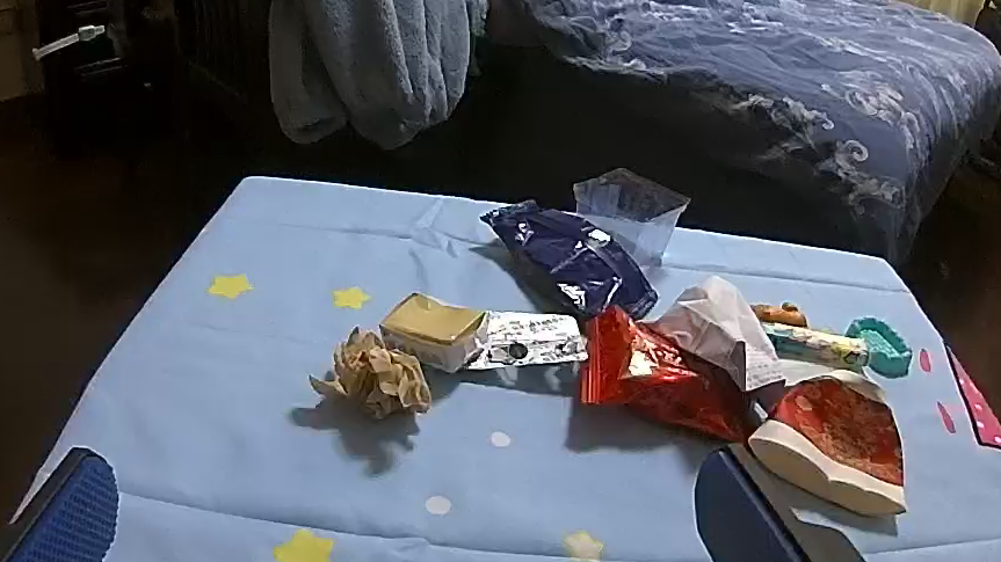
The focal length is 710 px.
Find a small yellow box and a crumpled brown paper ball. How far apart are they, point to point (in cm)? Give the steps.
Small yellow box: pixel (434, 329), depth ≈ 37.9 cm
Crumpled brown paper ball: pixel (374, 376), depth ≈ 34.7 cm
Difference in the image plane ≈ 3.7 cm
Depth difference = 37.9 − 34.7 = 3.2 cm
Distance = √(difference in the image plane² + depth difference²) = √(3.7² + 3.2²) = 4.9 cm
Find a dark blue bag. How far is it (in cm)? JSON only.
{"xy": [571, 254], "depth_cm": 45.8}
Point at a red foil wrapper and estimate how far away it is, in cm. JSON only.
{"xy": [658, 376], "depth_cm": 34.7}
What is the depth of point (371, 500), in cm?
31.0
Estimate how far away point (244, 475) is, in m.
0.317
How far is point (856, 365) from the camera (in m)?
0.375
